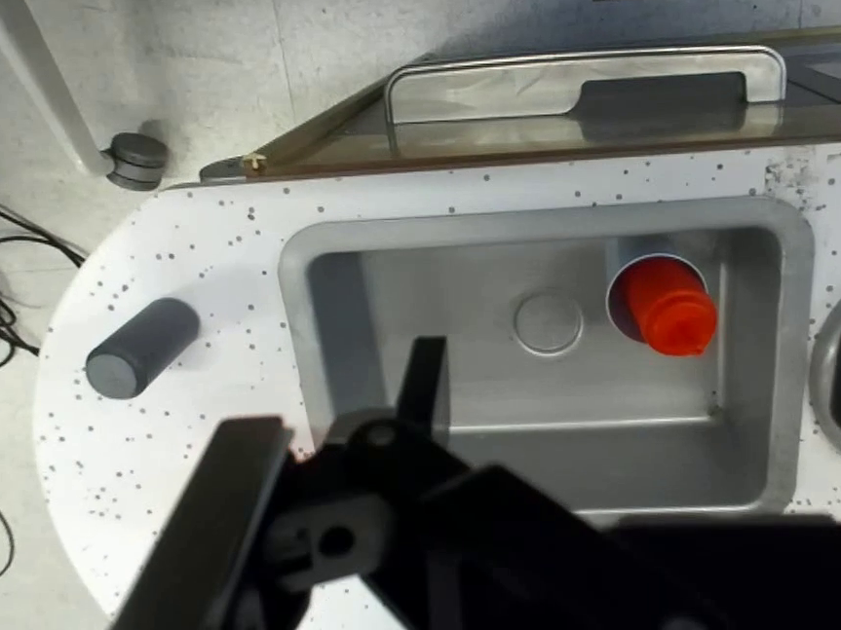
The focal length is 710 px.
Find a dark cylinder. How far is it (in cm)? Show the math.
Pixel: (149, 341)
Endpoints: (97, 391), (184, 303)
Span in pixels = √((184 - 97)² + (391 - 303)²) = 124 px
Physical span ≈ 5.7 cm
Distance from the camera = focal length · physical span / span in pixels = 710 · 5.7 / 124 = 32.6 cm
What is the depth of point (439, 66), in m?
0.438
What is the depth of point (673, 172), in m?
0.318
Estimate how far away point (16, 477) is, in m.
1.127
